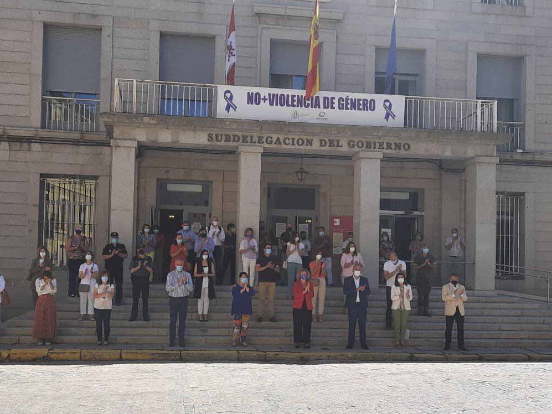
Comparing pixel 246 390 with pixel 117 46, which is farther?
pixel 117 46

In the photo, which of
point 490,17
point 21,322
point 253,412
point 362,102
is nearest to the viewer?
point 253,412

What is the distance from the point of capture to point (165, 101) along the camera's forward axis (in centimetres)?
1853

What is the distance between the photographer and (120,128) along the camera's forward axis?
15.9 m

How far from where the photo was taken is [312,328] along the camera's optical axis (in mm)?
14868

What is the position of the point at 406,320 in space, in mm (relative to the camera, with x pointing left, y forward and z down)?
(-2947, 14200, 2577)

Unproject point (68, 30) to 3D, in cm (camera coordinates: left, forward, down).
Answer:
(624, 1876, -532)

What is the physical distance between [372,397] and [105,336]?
645cm

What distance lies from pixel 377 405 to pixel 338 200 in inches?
452

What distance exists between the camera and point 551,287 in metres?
20.1

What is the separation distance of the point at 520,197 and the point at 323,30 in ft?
27.5

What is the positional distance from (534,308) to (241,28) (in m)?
11.7

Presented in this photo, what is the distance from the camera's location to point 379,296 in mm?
16526

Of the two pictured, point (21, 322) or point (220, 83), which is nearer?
point (21, 322)

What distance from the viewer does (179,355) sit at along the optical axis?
42.3 feet

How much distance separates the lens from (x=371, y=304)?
16.2 meters

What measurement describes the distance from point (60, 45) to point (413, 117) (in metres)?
10.8

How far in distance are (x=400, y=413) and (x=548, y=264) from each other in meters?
14.1

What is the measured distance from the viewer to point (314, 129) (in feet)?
54.5

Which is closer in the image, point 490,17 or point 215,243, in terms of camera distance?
point 215,243

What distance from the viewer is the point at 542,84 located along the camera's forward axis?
67.7ft

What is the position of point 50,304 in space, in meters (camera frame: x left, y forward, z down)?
(4.80, 13.26, 2.08)

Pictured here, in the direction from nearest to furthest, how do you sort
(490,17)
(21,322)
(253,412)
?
(253,412) < (21,322) < (490,17)
